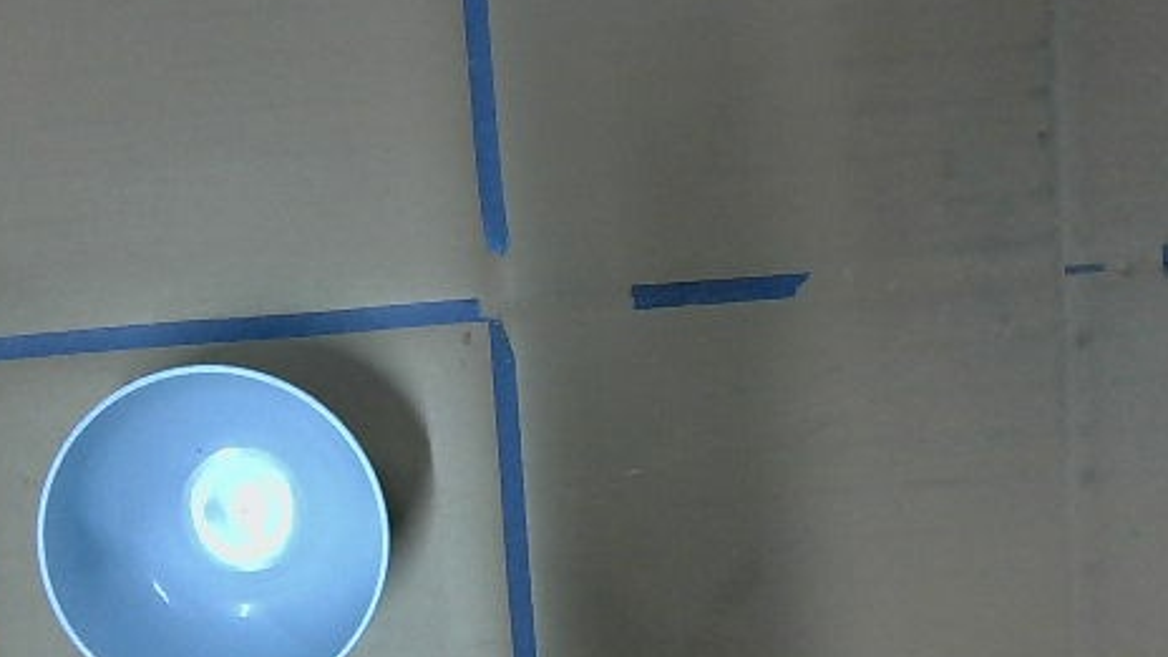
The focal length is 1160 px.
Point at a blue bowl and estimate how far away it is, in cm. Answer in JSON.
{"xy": [215, 529], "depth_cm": 50.0}
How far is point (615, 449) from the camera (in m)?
0.497
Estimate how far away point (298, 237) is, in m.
0.491
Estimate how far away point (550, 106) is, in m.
0.484
